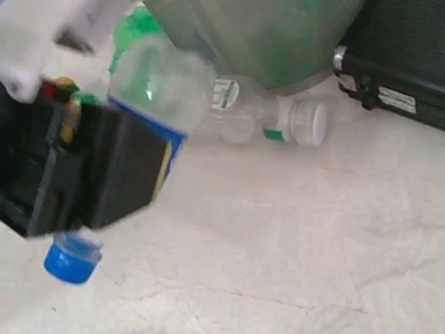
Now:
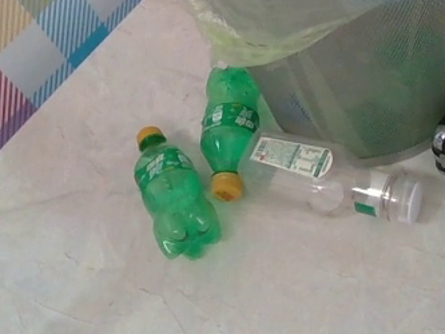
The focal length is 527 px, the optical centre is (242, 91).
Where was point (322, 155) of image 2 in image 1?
[229, 87]
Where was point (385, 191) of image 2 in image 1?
[291, 115]
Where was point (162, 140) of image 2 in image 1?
[75, 90]
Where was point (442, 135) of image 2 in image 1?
[341, 55]
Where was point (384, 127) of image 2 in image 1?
[286, 54]
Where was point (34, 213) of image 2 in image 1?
out of view
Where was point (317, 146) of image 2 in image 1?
[223, 79]
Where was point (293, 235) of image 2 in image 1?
[208, 170]
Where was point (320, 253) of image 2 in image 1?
[235, 183]
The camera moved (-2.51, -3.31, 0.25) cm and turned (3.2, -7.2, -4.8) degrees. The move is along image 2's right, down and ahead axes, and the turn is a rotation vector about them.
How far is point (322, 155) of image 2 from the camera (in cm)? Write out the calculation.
In image 1: (229, 87)
Lens distortion: small
With the camera's turn undone = (229, 87) rotated by (-3.2, 7.2, 4.8) degrees = (295, 118)
Parallax in y = 118 - 155 = -37 px
Pixels from centre = 118 - 91 = 27 px
Depth = (focal length * move down - pixels from centre * move ahead) / parallax = (527 * (-3.31) - 27 * 0.25) / (-37) = (-1744.37 - 6.75) / (-37) = -1751.12 / (-37) = 47.3 cm
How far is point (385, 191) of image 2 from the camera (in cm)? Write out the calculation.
In image 1: (291, 115)
Lens distortion: small
With the camera's turn undone = (291, 115) rotated by (-3.2, 7.2, 4.8) degrees = (356, 152)
Parallax in y = 152 - 191 = -39 px
Pixels from centre = 152 - 91 = 61 px
Depth = (focal length * move down - pixels from centre * move ahead) / parallax = (527 * (-3.31) - 61 * 0.25) / (-39) = (-1744.37 - 15.25) / (-39) = -1759.62 / (-39) = 45.1 cm
